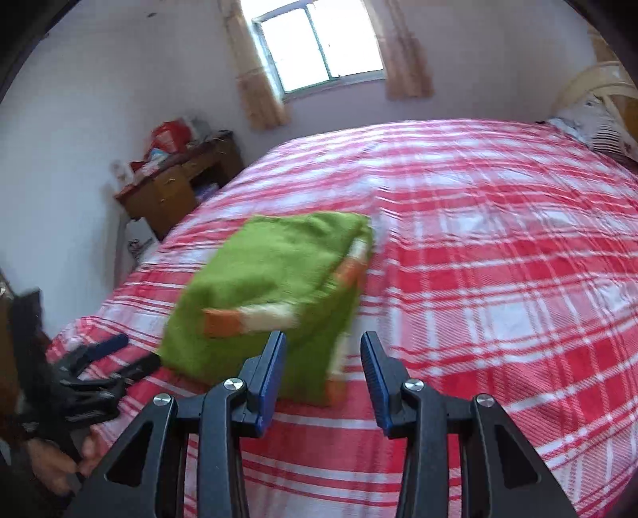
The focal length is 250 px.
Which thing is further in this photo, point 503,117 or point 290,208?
point 503,117

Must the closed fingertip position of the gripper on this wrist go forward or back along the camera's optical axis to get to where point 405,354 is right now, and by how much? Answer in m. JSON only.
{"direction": "forward", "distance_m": 0.060}

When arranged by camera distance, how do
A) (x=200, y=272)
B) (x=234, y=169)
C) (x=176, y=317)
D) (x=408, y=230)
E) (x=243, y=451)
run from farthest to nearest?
(x=234, y=169), (x=408, y=230), (x=200, y=272), (x=176, y=317), (x=243, y=451)

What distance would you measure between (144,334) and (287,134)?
2222mm

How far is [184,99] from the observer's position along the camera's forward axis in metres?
1.835

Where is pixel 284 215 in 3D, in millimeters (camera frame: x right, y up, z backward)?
(-72, 115, -468)

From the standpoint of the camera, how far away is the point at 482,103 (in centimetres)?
132.9

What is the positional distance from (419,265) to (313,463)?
0.229 meters

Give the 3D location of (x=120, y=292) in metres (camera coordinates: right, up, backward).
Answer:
(-0.474, -0.043, -0.436)

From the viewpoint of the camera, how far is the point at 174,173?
148.5 cm

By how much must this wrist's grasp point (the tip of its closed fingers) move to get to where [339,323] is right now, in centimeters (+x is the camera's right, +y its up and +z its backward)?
(1.4, -0.6, -7.8)

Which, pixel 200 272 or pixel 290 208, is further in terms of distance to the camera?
pixel 290 208

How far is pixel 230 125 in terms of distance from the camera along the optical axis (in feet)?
6.633

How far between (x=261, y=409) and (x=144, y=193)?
193.9 centimetres

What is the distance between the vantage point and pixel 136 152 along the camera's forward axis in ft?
5.149

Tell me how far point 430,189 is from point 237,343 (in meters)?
0.396

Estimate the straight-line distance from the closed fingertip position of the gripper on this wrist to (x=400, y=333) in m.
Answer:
0.104

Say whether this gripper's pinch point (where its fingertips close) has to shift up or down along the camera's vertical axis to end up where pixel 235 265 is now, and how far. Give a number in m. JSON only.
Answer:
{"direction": "up", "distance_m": 0.046}

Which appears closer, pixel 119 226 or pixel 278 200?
pixel 278 200

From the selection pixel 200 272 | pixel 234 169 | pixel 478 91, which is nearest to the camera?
pixel 200 272

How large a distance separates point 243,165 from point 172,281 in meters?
2.251

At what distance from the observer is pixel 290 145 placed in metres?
1.183

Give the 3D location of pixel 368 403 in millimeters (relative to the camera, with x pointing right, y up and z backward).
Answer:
(36, -99, -167)

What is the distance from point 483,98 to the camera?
1.292m

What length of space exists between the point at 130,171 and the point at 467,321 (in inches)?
88.16

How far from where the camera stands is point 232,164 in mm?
2119

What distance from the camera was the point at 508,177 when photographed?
0.359m
